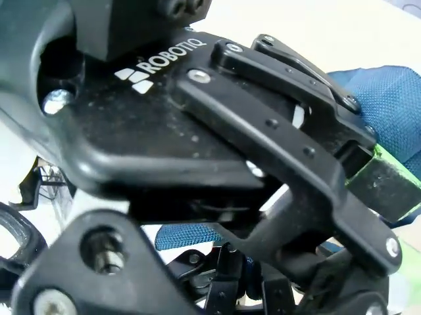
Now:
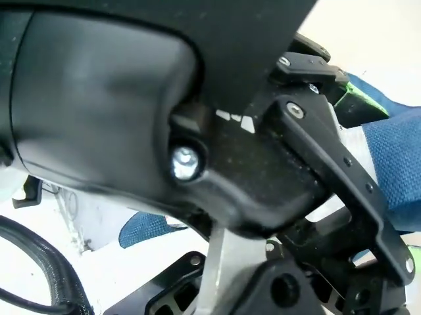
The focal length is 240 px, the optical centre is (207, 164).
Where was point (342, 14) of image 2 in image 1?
[343, 35]
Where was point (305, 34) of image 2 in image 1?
[307, 55]
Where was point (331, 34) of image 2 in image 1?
[331, 55]
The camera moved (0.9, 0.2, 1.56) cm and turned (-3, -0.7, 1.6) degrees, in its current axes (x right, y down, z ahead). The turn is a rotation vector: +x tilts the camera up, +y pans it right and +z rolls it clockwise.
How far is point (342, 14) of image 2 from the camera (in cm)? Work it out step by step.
Same point in image 1: (343, 35)
Lens distortion: too large to triangulate
Estimated depth ≈ 29.4 cm
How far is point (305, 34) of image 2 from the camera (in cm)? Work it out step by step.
Same point in image 1: (307, 55)
Lens distortion: too large to triangulate
Estimated depth ≈ 33.6 cm
